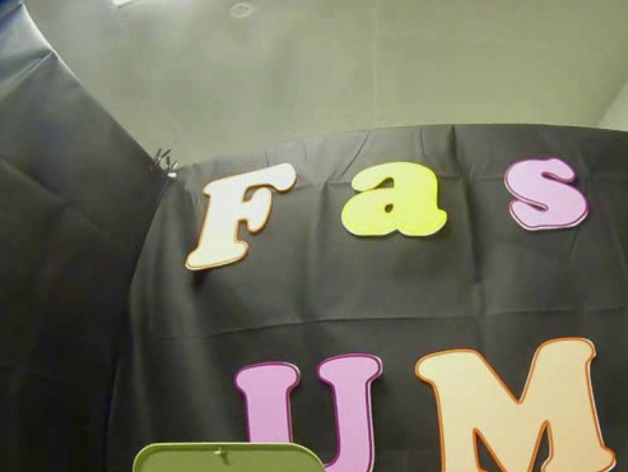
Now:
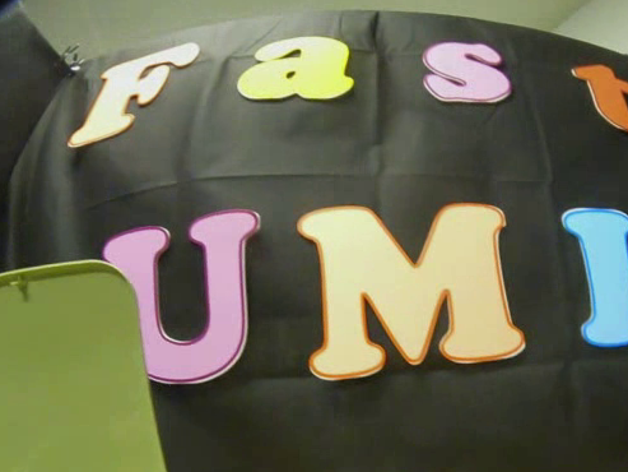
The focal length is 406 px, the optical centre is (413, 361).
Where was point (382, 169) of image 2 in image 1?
[484, 308]
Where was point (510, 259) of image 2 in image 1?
[600, 387]
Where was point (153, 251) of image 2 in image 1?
[285, 386]
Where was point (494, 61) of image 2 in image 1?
[569, 178]
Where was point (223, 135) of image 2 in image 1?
[338, 275]
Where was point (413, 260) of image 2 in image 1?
[516, 397]
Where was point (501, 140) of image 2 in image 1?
[586, 268]
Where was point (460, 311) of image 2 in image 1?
[558, 439]
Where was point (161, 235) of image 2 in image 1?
[291, 371]
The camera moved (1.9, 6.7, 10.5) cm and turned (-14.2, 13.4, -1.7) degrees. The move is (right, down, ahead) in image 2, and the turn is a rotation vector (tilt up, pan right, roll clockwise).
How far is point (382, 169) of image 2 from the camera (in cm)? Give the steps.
In image 1: (484, 308)
Lens distortion: too large to triangulate
Estimated depth ~ 61.5 cm
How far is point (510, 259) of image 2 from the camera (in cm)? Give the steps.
In image 1: (600, 387)
Lens distortion: too large to triangulate
Estimated depth ~ 64.8 cm
